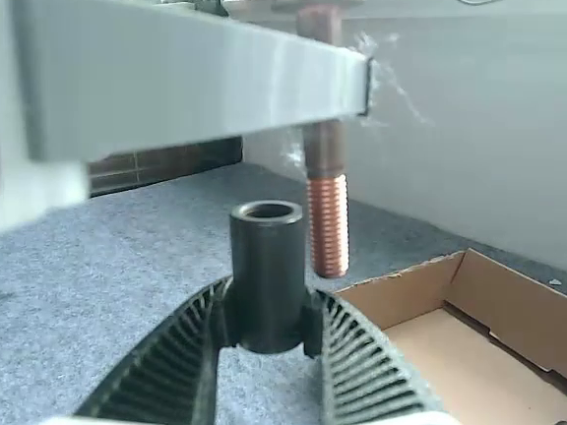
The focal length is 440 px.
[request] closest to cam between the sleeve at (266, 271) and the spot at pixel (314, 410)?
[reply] The sleeve at (266, 271) is closer.
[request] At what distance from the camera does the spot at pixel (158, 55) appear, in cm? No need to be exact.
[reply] Roughly 6cm.
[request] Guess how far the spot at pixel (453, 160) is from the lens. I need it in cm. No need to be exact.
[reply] The depth is 51cm.
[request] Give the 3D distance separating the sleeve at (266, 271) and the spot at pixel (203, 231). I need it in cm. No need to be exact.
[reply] 45cm or so.
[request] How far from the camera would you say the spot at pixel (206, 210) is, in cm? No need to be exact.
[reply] Its depth is about 62cm.
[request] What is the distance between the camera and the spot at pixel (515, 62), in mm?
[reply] The depth is 432mm.
